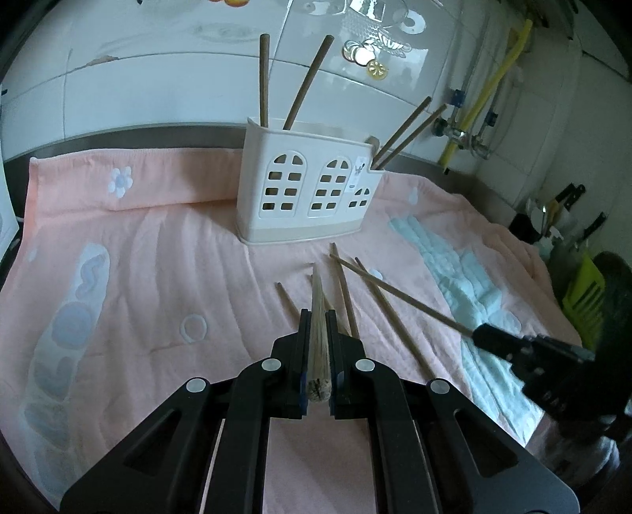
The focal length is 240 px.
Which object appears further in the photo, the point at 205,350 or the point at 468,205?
the point at 468,205

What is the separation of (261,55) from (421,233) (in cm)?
42.1

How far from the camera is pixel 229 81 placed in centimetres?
26.2

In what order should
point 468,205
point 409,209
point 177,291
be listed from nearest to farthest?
1. point 177,291
2. point 409,209
3. point 468,205

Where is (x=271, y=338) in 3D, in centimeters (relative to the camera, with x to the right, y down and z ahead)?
(-4.1, 7.3, 20.5)

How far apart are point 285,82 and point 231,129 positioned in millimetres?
108

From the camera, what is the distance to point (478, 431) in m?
0.044

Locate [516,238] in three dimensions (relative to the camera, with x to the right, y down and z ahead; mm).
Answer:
(500, -43, 461)

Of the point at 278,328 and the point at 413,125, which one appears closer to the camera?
the point at 278,328

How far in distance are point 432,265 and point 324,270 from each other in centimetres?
19.9

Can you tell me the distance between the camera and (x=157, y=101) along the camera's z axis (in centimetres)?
23.3

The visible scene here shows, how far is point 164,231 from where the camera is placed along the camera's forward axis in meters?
0.260

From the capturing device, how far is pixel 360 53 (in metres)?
0.291

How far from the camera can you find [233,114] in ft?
0.983

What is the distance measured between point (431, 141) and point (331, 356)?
1.838ft

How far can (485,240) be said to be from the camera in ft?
1.641

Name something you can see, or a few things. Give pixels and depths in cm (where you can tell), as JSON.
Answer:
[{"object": "yellow pipe", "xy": [497, 80]}, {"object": "pink towel", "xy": [158, 253], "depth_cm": 23.4}, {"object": "tiled wall", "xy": [158, 79], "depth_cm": 21.1}, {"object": "white utensil holder", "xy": [308, 193], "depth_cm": 28.0}, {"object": "loose chopsticks", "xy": [389, 316], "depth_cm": 26.3}]

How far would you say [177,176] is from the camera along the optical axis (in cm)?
28.4
